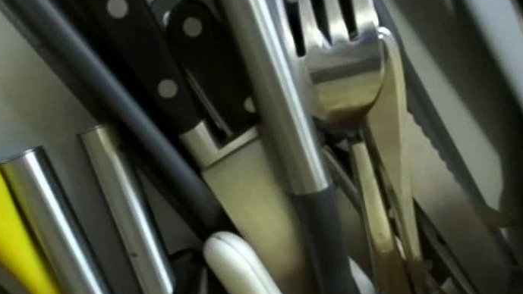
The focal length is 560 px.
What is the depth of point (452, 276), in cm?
30.4
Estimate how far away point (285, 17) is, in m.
0.221
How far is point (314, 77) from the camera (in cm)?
22.4
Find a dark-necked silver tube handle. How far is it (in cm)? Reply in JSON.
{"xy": [26, 169], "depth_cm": 22.2}
